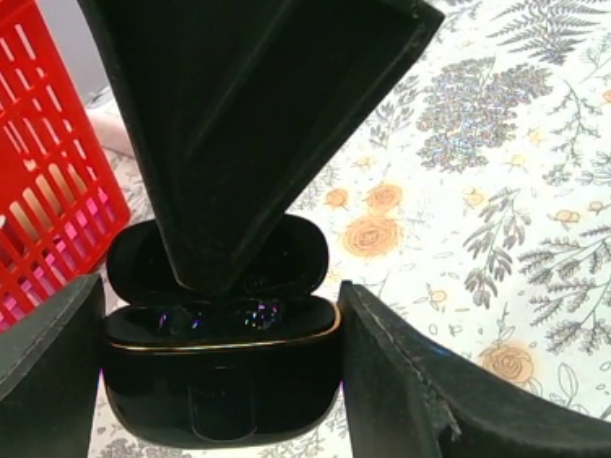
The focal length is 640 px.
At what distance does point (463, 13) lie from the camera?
660mm

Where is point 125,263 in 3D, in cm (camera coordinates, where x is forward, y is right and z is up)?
(14.1, -4.1, -0.8)

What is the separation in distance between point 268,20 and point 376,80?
22 millimetres

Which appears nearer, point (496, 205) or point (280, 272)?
point (280, 272)

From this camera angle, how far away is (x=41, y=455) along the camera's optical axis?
0.092 metres

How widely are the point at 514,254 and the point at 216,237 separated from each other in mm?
334

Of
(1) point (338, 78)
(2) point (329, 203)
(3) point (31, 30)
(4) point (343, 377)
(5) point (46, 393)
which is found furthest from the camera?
(2) point (329, 203)

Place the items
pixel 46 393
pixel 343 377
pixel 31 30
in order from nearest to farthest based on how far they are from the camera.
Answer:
pixel 46 393, pixel 343 377, pixel 31 30

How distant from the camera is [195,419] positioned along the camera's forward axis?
0.438ft

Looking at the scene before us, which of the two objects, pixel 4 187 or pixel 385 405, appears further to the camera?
pixel 4 187

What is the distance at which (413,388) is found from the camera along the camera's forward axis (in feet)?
0.299

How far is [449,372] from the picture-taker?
94 millimetres

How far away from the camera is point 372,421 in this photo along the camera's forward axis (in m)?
0.115

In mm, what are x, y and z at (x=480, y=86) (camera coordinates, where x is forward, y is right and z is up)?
(564, 148, 122)

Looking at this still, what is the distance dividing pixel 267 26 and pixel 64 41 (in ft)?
2.568

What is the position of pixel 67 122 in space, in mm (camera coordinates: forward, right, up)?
(483, -188, 84)

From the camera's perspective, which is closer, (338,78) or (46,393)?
(46,393)

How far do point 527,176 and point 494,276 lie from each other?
0.312 ft

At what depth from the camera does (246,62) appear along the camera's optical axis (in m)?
0.114

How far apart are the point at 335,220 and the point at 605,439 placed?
432 mm

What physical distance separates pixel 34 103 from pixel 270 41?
39.6cm

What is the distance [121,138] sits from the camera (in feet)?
2.111

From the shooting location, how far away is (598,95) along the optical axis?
510 millimetres
